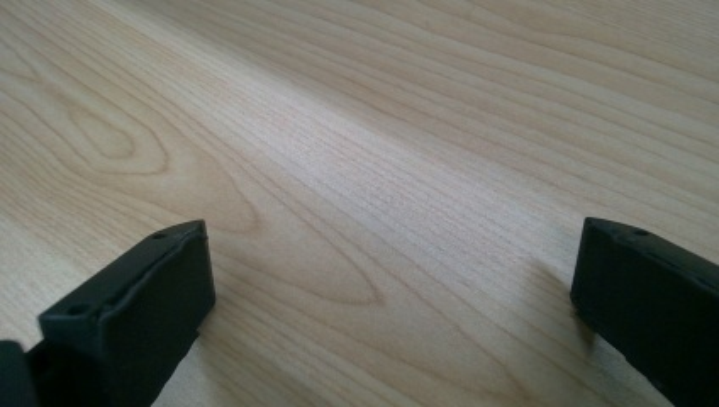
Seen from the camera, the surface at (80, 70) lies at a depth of 135mm.
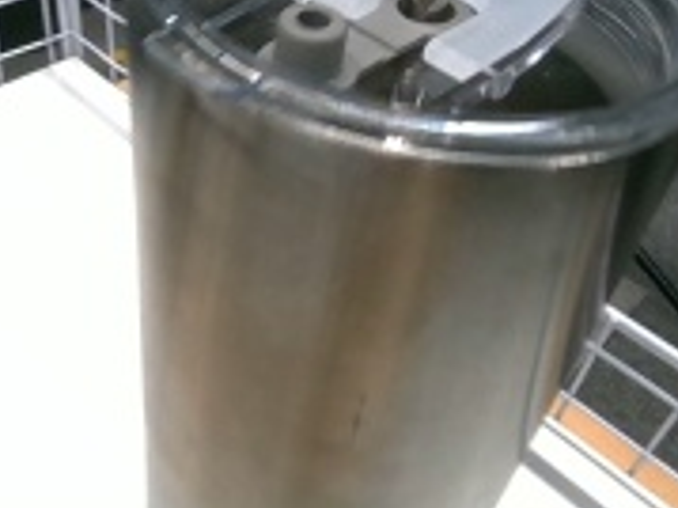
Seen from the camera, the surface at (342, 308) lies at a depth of 111mm.
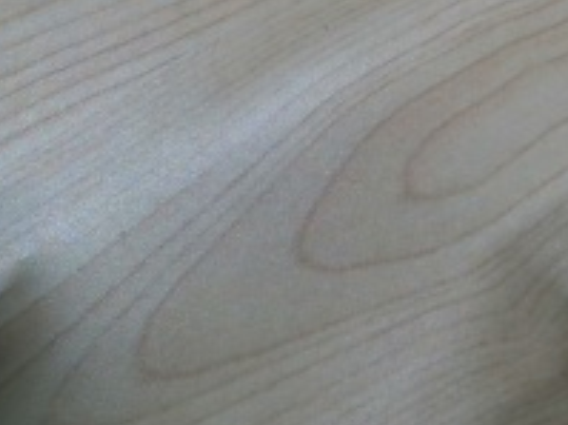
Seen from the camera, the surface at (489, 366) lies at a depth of 109mm.
